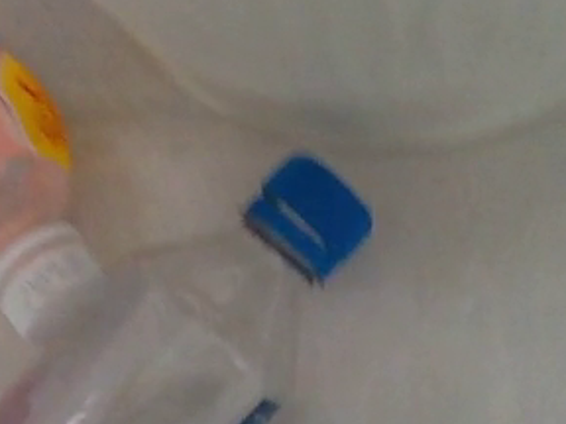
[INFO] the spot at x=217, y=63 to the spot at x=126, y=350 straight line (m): 0.078
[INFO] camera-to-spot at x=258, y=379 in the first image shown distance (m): 0.196
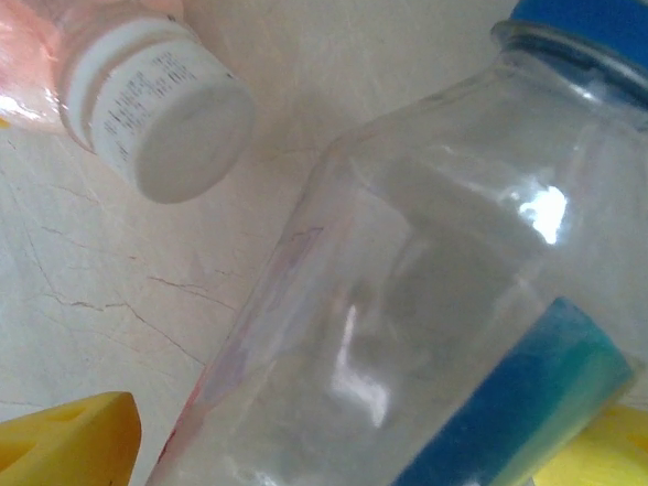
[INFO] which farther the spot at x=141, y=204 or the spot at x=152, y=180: spot at x=141, y=204
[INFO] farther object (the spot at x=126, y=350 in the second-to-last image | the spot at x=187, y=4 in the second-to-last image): spot at x=126, y=350 in the second-to-last image
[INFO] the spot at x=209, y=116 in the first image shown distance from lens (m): 0.254
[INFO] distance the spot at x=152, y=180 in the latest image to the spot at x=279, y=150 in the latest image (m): 0.045
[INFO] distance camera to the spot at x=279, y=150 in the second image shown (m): 0.119
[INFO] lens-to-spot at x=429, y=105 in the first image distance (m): 0.200
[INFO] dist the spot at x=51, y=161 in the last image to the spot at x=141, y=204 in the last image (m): 0.044
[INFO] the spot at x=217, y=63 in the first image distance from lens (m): 0.196
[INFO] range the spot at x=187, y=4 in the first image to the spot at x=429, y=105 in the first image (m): 0.069
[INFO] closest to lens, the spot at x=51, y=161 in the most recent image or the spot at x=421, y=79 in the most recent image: spot at x=421, y=79 in the most recent image
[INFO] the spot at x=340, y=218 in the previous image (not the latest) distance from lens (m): 0.201
